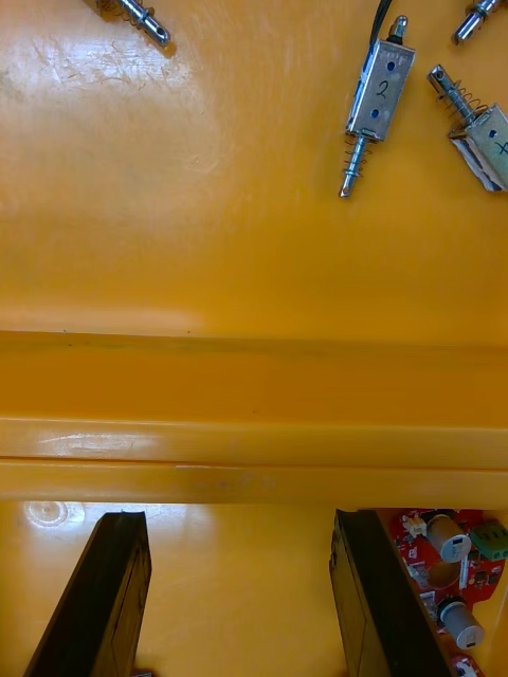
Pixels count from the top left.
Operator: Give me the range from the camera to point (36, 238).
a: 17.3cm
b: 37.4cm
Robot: a
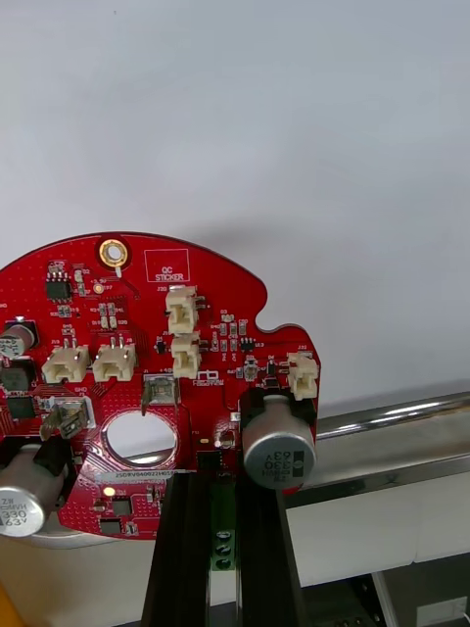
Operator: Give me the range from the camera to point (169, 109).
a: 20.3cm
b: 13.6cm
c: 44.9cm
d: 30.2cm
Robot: b
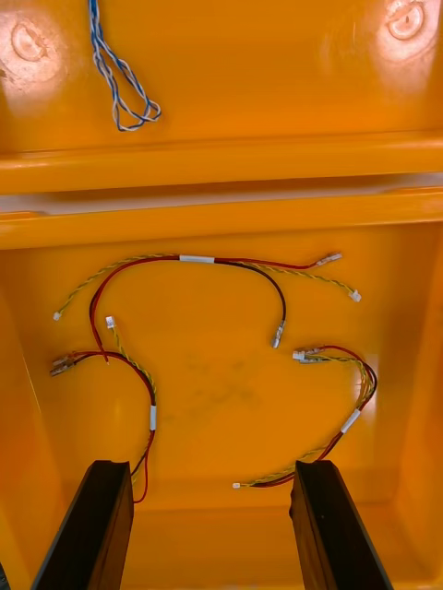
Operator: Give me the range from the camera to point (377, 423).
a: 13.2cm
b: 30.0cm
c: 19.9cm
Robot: b
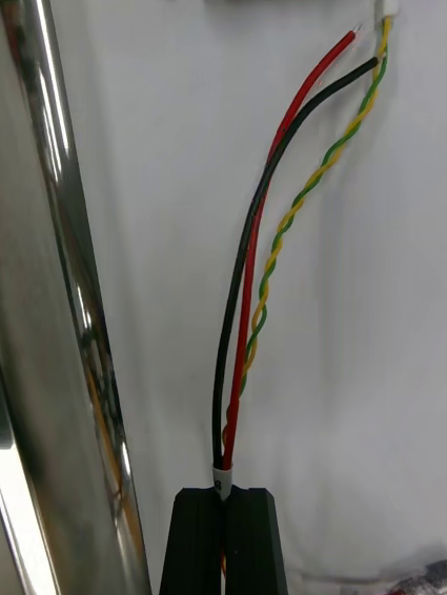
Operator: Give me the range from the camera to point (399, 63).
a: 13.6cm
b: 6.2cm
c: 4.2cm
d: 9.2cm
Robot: d
